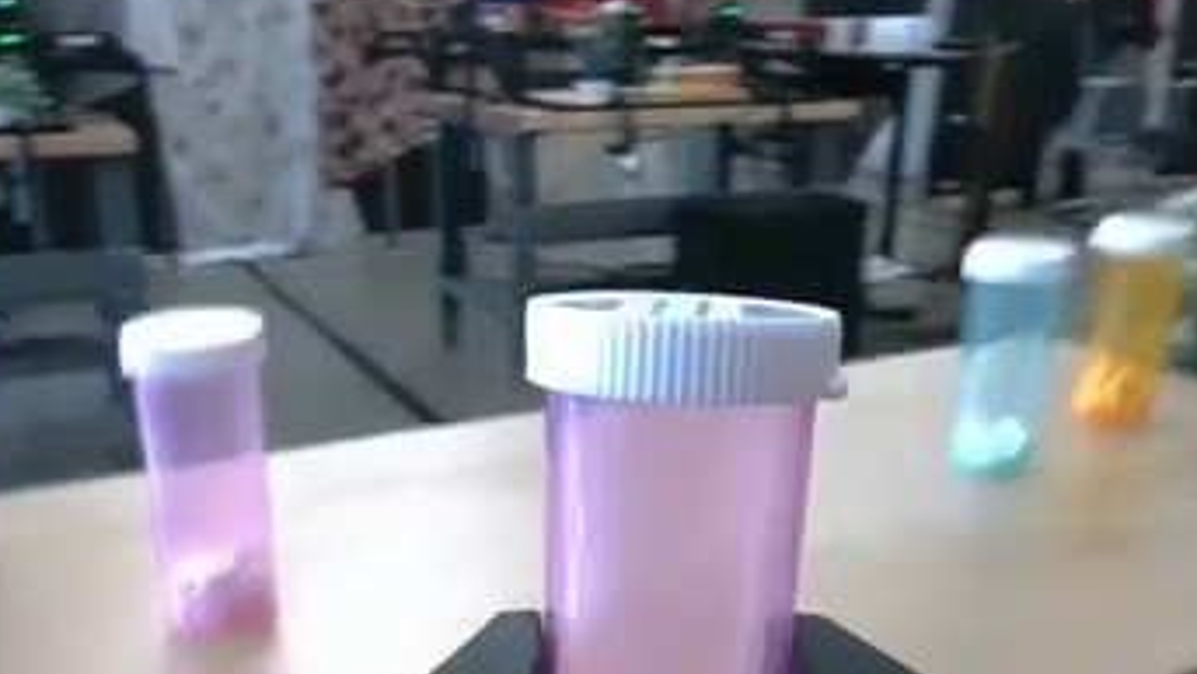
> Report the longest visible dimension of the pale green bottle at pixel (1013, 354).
About 65 mm.
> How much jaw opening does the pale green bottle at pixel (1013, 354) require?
Somewhere near 23 mm.
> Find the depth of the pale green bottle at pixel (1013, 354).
Its depth is about 290 mm.
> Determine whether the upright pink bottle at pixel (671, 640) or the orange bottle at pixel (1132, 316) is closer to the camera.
Looks like the upright pink bottle.
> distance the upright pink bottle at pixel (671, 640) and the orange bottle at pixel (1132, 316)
Just about 300 mm.
